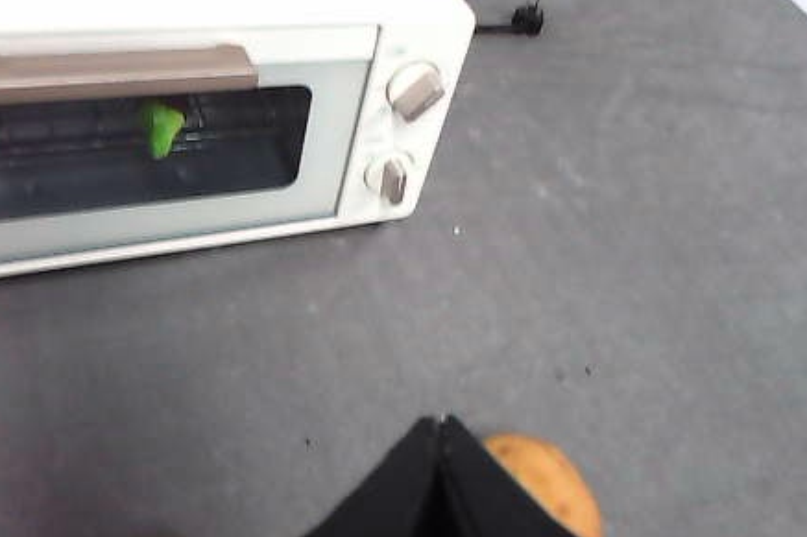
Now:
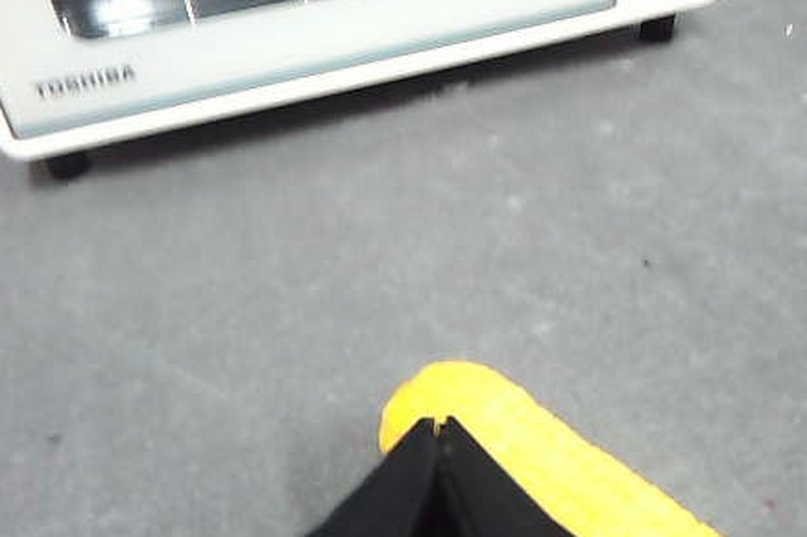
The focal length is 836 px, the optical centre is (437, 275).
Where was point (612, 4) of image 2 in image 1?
[334, 215]
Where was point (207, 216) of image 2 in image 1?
[5, 353]
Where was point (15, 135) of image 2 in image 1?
out of view
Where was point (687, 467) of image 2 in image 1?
out of view
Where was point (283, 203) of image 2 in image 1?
[65, 348]
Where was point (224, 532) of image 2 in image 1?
out of view
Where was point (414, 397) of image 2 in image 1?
out of view
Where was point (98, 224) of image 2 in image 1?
out of view
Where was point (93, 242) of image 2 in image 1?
out of view
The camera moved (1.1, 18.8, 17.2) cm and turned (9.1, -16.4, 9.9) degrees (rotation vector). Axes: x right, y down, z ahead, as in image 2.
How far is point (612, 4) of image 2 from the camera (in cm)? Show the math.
Match in image 1: (334, 215)
Lens distortion: small
With the camera's turn undone = (334, 215) rotated by (-9.1, 16.4, -9.9) degrees = (577, 346)
Parallax in y = 346 − 4 = 342 px
Pixels from centre = 346 − 275 = 71 px
Depth = (focal length × move down − pixels from centre × move ahead) ÷ parallax = (836 × 18.8 − 71 × 17.2) ÷ 342 = (15716.8 − 1221.2) ÷ 342 = 14495.6 ÷ 342 = 42.4 cm
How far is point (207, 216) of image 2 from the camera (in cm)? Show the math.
Match in image 1: (5, 353)
Lens distortion: small
With the camera's turn undone = (5, 353) rotated by (-9.1, 16.4, -9.9) degrees = (295, 526)
Parallax in y = 526 − 216 = 310 px
Pixels from centre = 526 − 275 = 251 px
Depth = (focal length × move down − pixels from centre × move ahead) ÷ parallax = (836 × 18.8 − 251 × 17.2) ÷ 310 = (15716.8 − 4317.2) ÷ 310 = 11399.6 ÷ 310 = 36.8 cm
